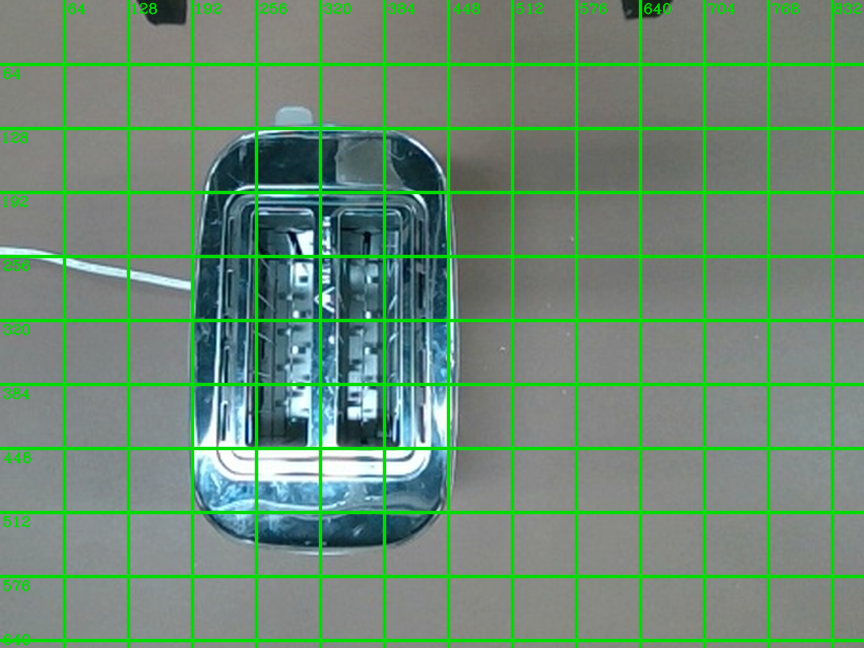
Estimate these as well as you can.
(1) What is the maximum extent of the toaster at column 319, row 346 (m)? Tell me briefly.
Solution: It's 0.249 meters long.
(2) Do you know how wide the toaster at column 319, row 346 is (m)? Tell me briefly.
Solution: Close to 0.154 meters.
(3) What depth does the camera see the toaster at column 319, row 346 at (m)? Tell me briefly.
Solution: It's about 0.425 meters away.
